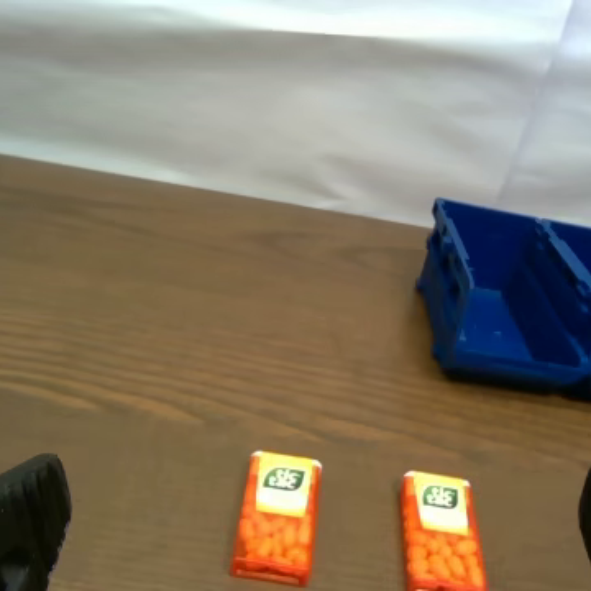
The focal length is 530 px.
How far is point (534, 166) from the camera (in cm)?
57.9
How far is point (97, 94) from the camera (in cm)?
55.7
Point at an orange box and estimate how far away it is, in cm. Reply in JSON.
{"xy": [279, 508], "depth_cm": 26.7}
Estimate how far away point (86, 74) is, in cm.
54.6
